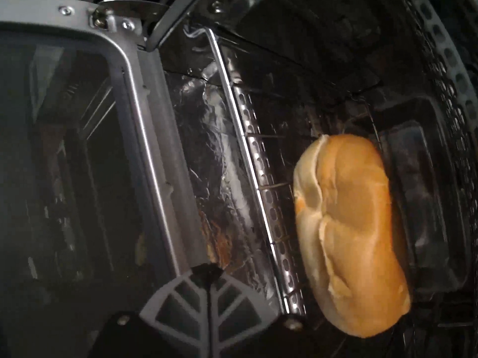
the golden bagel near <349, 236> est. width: 39mm
